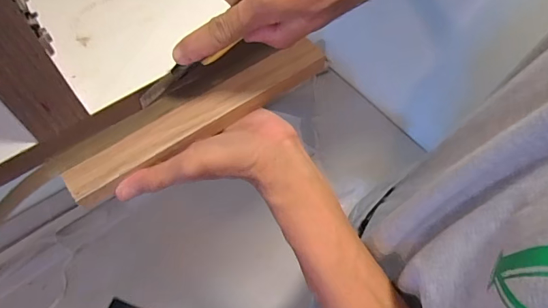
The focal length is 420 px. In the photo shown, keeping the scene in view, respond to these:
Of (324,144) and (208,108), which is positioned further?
(324,144)

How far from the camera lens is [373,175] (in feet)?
3.261

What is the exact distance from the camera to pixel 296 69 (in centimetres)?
35.7

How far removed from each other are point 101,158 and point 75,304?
0.697 meters

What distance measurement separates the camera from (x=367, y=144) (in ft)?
3.351

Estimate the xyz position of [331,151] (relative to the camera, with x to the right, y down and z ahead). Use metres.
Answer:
(0.139, -0.006, 1.010)

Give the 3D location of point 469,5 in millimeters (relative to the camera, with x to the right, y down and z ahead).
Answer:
(325, -247, 694)

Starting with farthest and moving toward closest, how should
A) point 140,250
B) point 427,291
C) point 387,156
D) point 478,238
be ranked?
point 387,156, point 140,250, point 427,291, point 478,238

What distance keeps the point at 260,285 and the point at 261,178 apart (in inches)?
23.02

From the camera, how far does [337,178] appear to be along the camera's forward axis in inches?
38.50

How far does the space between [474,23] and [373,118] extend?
0.361 m

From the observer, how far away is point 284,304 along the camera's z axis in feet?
2.711

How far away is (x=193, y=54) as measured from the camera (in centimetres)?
29.0

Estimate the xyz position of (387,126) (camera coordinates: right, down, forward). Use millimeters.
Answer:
(281, -68, 1033)

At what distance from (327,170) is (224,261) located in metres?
0.322

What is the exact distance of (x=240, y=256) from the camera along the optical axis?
0.858 metres

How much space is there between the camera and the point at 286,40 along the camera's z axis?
0.973 ft

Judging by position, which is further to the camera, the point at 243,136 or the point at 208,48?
the point at 243,136

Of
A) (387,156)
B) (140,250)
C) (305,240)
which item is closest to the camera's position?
(305,240)

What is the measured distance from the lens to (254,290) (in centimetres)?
84.4

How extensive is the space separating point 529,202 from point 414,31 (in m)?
0.761

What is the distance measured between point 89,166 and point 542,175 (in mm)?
292

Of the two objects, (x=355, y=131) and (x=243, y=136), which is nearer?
(x=243, y=136)
